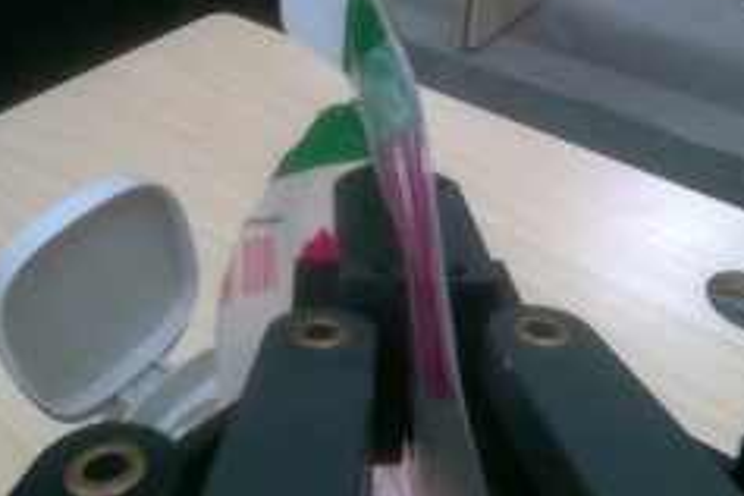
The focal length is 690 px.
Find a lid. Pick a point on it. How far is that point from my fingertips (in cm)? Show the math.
Where the fingertips would meet: at (379, 212), depth ~ 11.2 cm
Lid: at (89, 290), depth ~ 22.4 cm
Forward = object depth - fingertip depth = 22.4 - 11.2 = 11.2 cm
Right of the fingertips ~ -8.6 cm
Down from the fingertips ~ 3.2 cm
Total distance = sqrt(forward**2 + right**2 + down**2) = sqrt(11.2**2 + (-8.6)**2 + 3.2**2) = 14.5 cm
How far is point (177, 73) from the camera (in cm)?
62.8
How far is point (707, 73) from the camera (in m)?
1.952
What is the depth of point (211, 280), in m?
0.428
